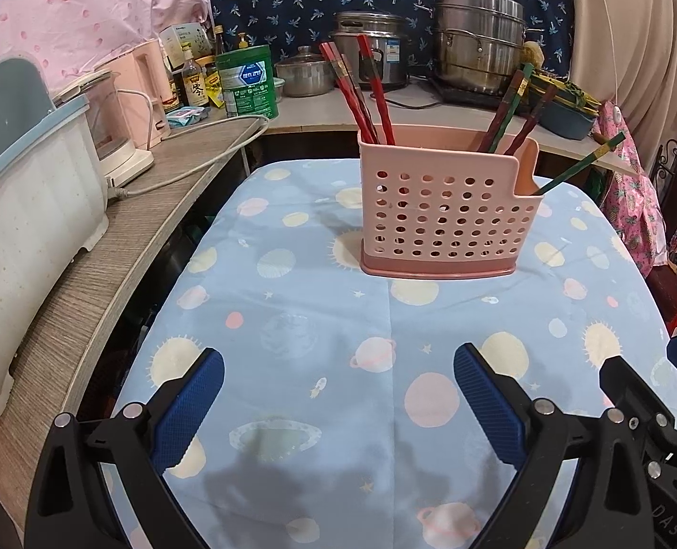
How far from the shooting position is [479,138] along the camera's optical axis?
243 millimetres

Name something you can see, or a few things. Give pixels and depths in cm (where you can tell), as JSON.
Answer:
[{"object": "green can", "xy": [246, 81], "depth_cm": 49.9}, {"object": "rice cooker", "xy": [374, 46]}, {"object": "pink perforated utensil basket", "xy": [447, 212], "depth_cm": 24.4}, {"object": "green chopstick", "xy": [583, 164]}, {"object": "blender", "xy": [113, 131], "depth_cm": 42.8}, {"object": "blue planet-print tablecloth", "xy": [336, 335], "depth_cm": 26.7}]

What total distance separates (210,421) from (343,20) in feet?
3.15

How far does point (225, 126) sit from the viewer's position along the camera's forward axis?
524 millimetres

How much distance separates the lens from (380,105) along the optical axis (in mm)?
204

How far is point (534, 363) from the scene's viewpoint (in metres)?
0.22

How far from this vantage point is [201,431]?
0.674 ft

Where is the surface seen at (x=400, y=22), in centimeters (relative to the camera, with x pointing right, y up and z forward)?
(18.9, 74.8, 61.2)

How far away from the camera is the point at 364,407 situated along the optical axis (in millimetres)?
219

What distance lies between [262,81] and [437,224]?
0.52 metres

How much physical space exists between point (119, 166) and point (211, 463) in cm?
50.5

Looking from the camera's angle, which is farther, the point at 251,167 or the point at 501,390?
the point at 251,167

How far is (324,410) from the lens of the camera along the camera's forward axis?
219 mm

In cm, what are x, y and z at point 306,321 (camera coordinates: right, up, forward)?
(-3.1, -4.5, 27.9)

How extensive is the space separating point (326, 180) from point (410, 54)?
0.87 m

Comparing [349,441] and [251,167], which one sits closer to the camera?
[349,441]

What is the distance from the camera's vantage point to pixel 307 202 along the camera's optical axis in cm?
41.4
